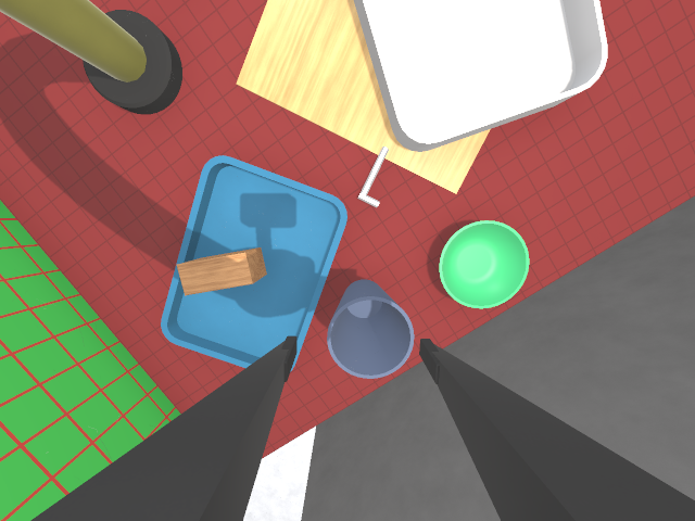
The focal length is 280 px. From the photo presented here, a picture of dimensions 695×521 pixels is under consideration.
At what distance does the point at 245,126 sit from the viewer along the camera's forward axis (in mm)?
304

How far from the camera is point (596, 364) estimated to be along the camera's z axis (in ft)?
1.276

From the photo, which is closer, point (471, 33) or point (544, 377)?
point (471, 33)

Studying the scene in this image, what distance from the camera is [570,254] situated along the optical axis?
32.2 cm

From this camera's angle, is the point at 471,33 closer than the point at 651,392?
Yes

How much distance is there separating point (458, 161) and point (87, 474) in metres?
0.471

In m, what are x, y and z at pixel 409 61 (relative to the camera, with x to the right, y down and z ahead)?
(0.065, -0.208, 0.288)

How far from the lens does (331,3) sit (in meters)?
0.283

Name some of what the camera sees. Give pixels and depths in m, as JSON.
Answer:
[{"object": "cup", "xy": [369, 332], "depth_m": 0.298}, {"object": "block", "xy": [222, 271], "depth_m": 0.275}, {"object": "hex key", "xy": [371, 178], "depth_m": 0.303}, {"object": "bowl", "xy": [483, 264], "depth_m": 0.321}, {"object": "tray", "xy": [287, 252], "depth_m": 0.322}]

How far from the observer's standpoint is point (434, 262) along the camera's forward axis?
0.325 m

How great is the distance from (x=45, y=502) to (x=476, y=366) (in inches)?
22.40

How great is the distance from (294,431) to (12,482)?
245mm

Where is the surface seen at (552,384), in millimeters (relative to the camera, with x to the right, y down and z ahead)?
(297, 181, 401)

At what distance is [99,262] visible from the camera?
32.8cm

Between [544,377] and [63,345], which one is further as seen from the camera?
[544,377]

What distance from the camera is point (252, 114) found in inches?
11.88

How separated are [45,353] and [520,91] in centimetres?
55.1

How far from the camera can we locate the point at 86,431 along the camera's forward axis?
0.265 meters
